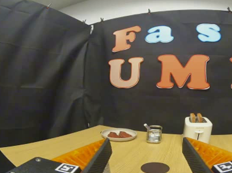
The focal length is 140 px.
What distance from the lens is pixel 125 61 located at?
1223mm

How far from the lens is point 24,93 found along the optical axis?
967 mm

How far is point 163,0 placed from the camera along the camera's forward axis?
120.1cm

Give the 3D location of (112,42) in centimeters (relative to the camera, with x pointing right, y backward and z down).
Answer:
(-4.5, -132.4, -49.7)

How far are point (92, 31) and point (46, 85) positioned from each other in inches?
33.51

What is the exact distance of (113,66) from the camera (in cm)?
129.0

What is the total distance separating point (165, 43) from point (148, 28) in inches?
9.91

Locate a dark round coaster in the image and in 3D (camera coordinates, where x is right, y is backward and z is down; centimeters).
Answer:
(155, 168), at (13.1, -42.5, 35.2)

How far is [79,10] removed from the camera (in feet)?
6.00

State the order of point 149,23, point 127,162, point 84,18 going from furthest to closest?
point 84,18 > point 149,23 > point 127,162

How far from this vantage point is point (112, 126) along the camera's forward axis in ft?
4.04

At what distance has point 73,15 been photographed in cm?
188.8

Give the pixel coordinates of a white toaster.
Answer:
(197, 127)

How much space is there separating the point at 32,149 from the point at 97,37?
4.348 ft

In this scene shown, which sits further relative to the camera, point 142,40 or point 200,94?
point 142,40

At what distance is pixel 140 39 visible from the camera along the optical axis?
1.16 m

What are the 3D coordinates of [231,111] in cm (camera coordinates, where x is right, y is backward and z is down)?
(78.0, -70.6, 19.3)

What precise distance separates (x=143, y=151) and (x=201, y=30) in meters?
1.06

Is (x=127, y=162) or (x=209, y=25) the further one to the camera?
(x=209, y=25)
